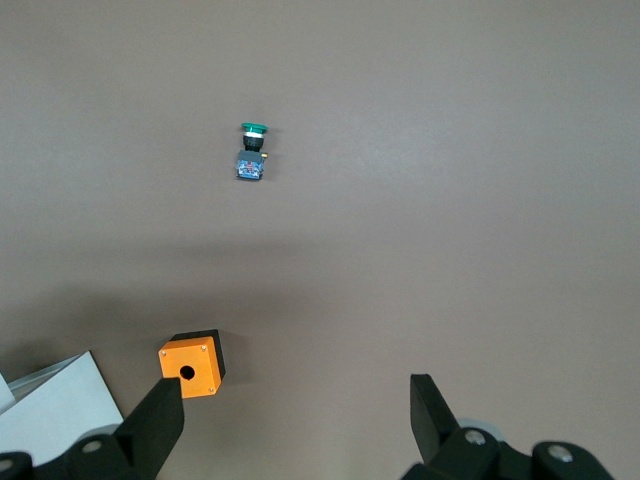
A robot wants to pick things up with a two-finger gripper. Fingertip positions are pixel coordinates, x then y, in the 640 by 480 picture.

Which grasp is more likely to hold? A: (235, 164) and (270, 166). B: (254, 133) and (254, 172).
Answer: A

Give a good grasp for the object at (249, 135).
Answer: [[235, 149], [274, 155]]

